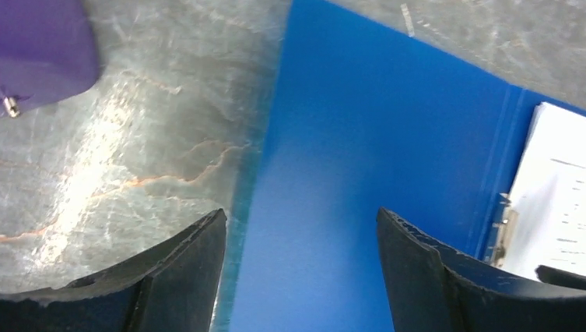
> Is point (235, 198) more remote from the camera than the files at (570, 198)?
No.
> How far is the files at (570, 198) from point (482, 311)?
41.6 centimetres.
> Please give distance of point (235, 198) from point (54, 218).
11.3 centimetres.
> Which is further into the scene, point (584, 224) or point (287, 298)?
Point (584, 224).
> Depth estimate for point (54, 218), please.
21.3 centimetres.
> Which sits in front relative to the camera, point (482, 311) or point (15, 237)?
Point (482, 311).
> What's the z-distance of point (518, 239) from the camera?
35.0 centimetres.
